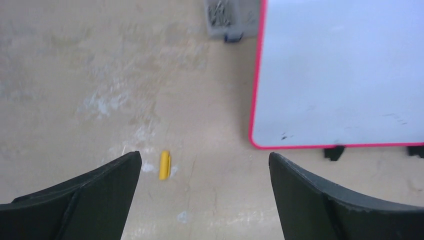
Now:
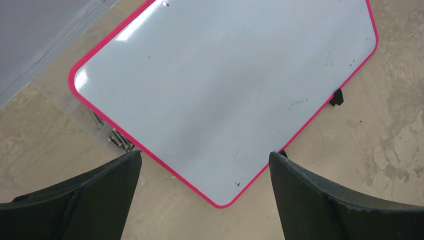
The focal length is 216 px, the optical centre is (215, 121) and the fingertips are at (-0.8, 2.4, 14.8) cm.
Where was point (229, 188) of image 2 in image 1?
[275, 133]
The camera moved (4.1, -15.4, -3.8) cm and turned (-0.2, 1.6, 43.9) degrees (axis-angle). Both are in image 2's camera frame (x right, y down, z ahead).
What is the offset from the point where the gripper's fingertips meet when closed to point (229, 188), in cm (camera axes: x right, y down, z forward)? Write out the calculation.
Same point in image 1: (275, 133)
Lens distortion: small
Without the rotation = (275, 133) rotated by (0.2, -1.6, -43.9) degrees = (260, 90)
Shift in y = 90 - 188 = -98 px
Pixels from centre = 90 - 121 = -31 px
Depth = (focal length * move down - pixels from centre * move ahead) / shift = (216 * (-15.4) - (-31) * (-3.8)) / (-98) = (-3326.4 - 117.8) / (-98) = -3444.2 / (-98) = 35.1 cm
Right of the camera = (x - centre x) * depth / focal length = (229 - 215) * 35.1 / 216 = 2.3 cm
Down from the camera = (y - centre y) * depth / focal length = (188 - 121) * 35.1 / 216 = 10.9 cm
From the fingertips = (right, down, depth) - fingertips = (2.3, 10.9, 35.1) - (-0.8, 2.4, 14.8) = (3.1, 8.5, 20.3) cm
Between the fingers? no
